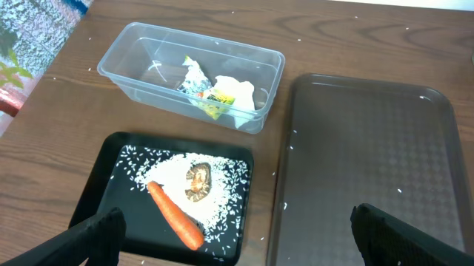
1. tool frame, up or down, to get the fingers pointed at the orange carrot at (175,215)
down
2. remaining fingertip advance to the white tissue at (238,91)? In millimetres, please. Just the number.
383
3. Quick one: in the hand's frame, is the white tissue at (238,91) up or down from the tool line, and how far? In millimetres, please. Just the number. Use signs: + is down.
62
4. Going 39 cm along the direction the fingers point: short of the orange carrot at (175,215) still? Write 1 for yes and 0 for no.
0
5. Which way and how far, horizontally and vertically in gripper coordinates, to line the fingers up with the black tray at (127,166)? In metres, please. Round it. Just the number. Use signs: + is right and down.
[-0.21, 0.18]
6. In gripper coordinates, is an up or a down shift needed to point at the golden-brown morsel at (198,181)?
down
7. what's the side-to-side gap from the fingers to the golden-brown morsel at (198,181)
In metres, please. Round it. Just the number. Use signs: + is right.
-0.07
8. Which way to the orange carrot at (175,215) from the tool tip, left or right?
left
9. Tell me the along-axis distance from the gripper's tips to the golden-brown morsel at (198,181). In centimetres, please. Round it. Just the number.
25
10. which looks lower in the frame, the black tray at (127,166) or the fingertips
the fingertips
